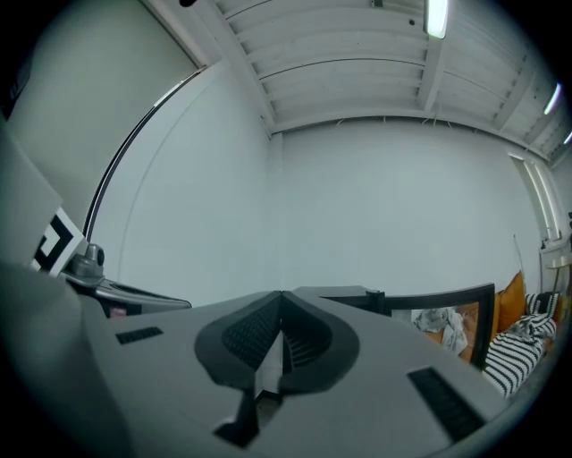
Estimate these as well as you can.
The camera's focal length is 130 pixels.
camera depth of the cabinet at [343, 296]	43.7 centimeters
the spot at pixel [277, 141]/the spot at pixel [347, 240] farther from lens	the spot at pixel [277, 141]
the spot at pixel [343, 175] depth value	105.3 centimeters
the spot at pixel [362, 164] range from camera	102.2 centimeters
